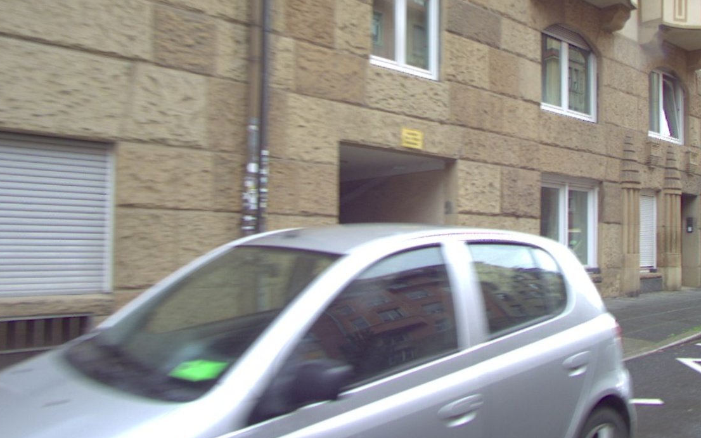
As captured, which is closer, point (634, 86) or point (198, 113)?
point (198, 113)

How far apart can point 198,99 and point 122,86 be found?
780 mm

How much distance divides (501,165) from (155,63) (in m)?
5.52

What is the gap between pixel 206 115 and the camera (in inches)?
264

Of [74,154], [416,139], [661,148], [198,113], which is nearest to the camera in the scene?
[74,154]

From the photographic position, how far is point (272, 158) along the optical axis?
718 centimetres

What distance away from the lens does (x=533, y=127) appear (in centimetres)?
1027

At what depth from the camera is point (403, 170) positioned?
10.2 meters

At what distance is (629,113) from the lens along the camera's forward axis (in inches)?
483

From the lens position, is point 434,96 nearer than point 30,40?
No

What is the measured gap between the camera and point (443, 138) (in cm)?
894

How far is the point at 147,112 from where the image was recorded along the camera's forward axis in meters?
6.29

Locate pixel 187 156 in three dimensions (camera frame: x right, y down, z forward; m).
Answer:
(-1.67, -0.61, 6.55)

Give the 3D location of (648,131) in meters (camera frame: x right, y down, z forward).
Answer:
(6.18, -1.74, 12.77)

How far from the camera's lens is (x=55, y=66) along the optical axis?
5.78 metres

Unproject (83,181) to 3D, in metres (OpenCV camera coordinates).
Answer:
(-2.51, -0.34, 6.06)

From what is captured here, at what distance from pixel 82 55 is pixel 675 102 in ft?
43.3

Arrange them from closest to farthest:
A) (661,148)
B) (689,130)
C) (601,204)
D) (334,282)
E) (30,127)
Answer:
(334,282)
(30,127)
(601,204)
(661,148)
(689,130)

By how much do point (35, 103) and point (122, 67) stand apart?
0.86m

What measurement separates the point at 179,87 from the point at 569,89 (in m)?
8.43

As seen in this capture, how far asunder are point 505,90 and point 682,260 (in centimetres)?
641

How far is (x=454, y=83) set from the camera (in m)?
9.09
